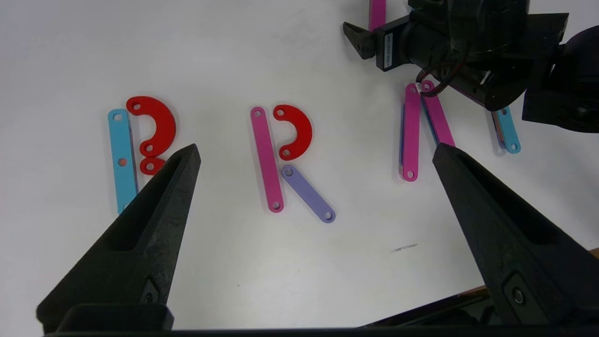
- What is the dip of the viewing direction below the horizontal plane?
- 78°
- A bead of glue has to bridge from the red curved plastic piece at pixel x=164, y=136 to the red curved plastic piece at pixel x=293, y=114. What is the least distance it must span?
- 11.6cm
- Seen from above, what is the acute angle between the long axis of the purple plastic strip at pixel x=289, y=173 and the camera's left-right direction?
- 47°
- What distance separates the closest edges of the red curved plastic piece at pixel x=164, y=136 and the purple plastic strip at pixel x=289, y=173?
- 12.9cm
